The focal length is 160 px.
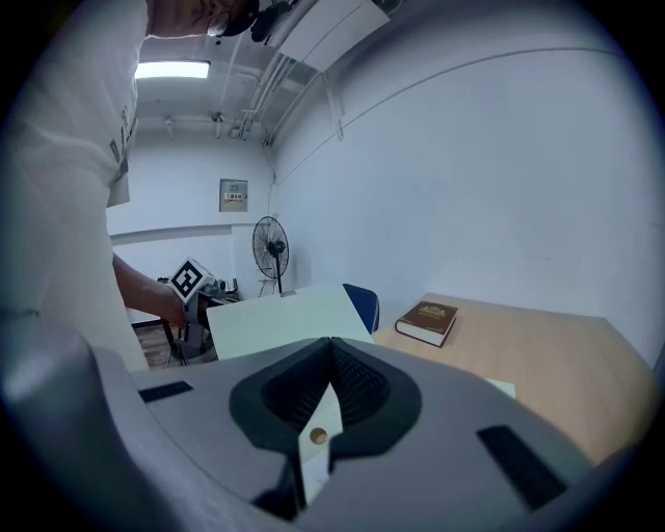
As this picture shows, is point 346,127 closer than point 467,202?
No

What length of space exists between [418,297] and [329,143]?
157.8 centimetres

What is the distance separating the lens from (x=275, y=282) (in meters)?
2.79

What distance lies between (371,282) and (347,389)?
1.15 metres

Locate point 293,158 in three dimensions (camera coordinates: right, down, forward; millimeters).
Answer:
(-561, -1437, 1956)

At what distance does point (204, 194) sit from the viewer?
1906 millimetres

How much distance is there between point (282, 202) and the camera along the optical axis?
92.56 inches

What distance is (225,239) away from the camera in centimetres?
222.5

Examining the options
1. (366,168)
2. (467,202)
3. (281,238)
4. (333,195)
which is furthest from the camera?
(281,238)

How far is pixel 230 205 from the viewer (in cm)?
219.1

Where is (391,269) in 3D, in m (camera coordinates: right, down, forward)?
(0.395, 0.062, 1.039)

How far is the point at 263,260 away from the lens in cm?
207.9

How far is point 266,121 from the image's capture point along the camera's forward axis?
6.353 ft

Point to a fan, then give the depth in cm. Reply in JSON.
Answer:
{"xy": [271, 250], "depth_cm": 188.3}

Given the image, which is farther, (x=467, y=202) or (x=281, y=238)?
(x=281, y=238)

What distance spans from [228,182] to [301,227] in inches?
61.39

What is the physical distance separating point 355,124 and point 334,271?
1.36 meters

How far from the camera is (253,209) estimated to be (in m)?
2.44

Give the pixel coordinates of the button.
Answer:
[319,437]
